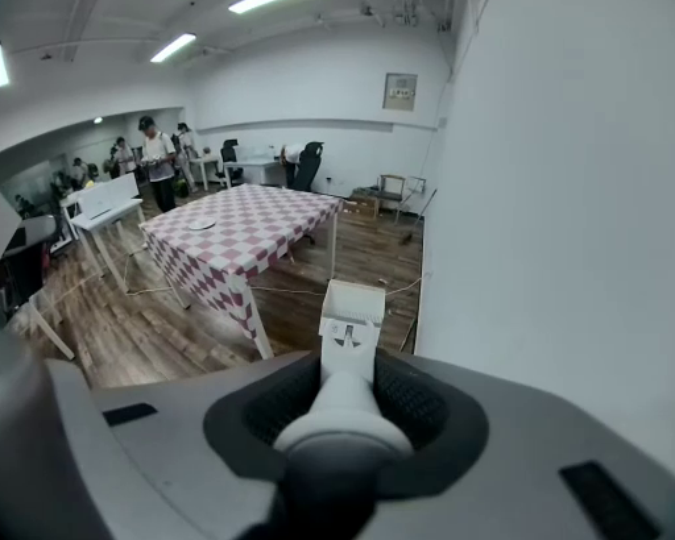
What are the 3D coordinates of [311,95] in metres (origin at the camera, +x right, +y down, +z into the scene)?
(-0.466, -2.854, 2.586)

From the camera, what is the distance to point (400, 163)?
9.171 ft

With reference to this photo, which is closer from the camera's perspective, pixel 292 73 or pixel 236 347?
pixel 236 347

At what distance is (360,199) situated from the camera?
3139mm

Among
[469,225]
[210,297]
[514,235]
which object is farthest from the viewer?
[210,297]

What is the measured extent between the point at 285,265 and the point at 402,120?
265.8cm

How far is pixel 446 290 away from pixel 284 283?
4.329ft

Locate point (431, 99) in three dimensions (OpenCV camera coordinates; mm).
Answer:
(1313, -2408, 2068)

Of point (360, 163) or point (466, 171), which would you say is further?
point (360, 163)

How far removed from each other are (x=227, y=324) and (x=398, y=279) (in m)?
1.508

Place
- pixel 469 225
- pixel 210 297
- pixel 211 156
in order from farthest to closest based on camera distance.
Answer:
pixel 211 156 > pixel 210 297 > pixel 469 225

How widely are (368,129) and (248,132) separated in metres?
2.518

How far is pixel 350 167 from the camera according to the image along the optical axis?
10.331 ft

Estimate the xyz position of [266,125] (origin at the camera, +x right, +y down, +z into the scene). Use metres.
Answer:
(-1.399, -2.745, 3.188)

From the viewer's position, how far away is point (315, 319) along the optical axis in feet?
4.813

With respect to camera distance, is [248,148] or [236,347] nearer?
[236,347]

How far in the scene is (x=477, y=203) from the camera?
70.2 cm

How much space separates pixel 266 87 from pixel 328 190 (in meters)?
2.285

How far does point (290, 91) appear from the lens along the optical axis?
103.59 inches

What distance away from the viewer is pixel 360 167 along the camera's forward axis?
3.082 m

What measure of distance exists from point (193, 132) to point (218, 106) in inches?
47.88

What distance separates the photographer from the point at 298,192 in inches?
58.14

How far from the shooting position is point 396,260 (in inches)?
83.45
